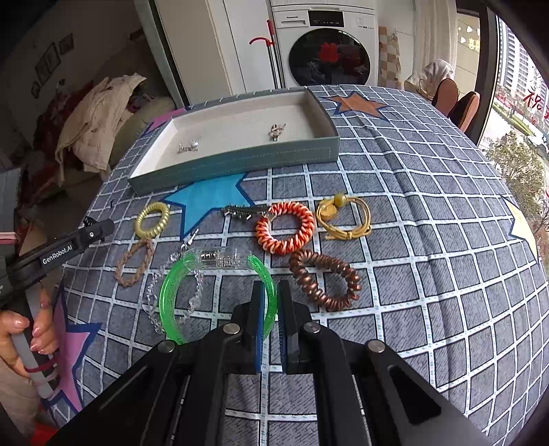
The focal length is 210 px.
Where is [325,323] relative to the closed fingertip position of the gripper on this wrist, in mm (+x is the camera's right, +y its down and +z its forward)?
(41, 30, 14)

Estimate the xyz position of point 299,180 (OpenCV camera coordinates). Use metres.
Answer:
(0.034, -0.060, 0.231)

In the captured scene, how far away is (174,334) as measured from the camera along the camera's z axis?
0.116 m

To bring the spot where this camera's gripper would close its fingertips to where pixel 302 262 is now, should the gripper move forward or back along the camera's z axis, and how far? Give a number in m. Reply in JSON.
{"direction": "forward", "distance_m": 0.035}

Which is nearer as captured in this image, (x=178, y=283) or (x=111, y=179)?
(x=178, y=283)

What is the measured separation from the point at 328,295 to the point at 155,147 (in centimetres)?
36.2

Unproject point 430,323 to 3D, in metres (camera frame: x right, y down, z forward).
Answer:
(0.130, 0.072, 0.121)

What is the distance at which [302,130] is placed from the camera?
29.5 cm

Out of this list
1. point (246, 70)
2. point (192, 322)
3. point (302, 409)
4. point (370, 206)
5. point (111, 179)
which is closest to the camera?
point (302, 409)

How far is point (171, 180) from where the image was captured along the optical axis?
25.8 cm

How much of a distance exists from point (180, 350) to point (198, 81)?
122.5 centimetres

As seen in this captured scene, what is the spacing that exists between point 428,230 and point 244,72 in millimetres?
1414

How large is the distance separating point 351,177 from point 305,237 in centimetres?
10.3

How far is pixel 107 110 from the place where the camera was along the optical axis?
72.3 centimetres

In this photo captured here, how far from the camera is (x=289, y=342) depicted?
0.068 m

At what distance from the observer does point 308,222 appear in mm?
187

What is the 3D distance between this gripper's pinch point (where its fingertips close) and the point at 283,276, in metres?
0.043

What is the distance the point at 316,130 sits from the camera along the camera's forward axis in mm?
290

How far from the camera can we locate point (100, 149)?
2.445 feet

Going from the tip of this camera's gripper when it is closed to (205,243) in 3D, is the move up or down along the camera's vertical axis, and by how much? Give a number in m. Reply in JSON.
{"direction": "up", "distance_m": 0.028}

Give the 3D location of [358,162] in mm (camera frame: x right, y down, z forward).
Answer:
(112, -90, 238)

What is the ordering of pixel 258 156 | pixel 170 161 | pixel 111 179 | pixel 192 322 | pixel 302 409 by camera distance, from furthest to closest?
1. pixel 111 179
2. pixel 170 161
3. pixel 258 156
4. pixel 192 322
5. pixel 302 409

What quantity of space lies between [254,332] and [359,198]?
0.180 metres

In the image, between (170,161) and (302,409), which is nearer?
(302,409)

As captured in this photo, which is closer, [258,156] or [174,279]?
[174,279]

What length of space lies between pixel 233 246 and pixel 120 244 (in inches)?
6.40

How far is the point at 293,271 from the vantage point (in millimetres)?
151
